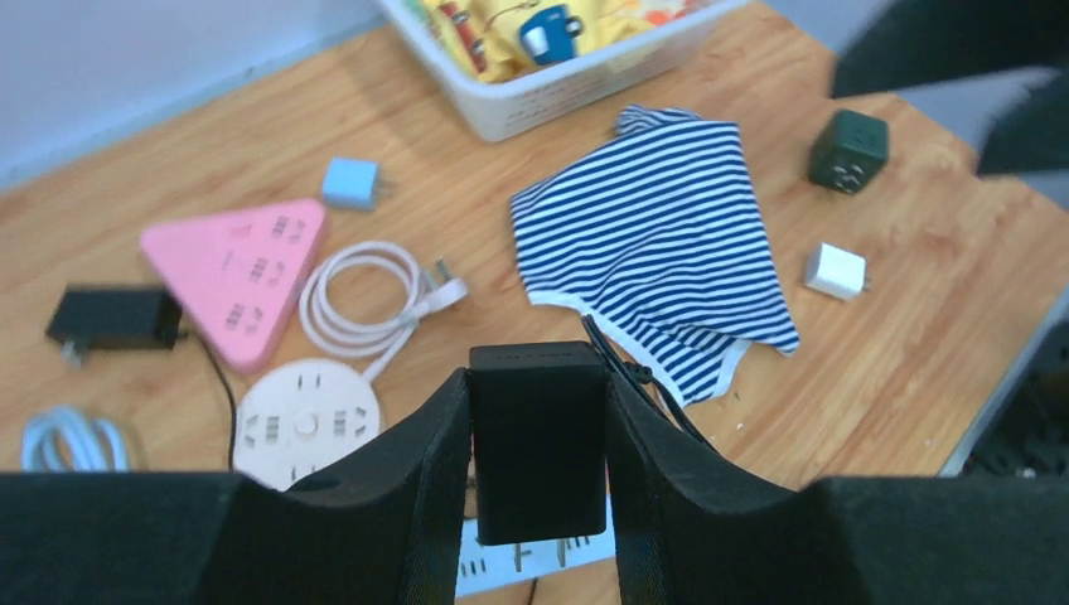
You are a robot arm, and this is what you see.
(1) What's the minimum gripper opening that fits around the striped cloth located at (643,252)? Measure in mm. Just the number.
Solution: 232
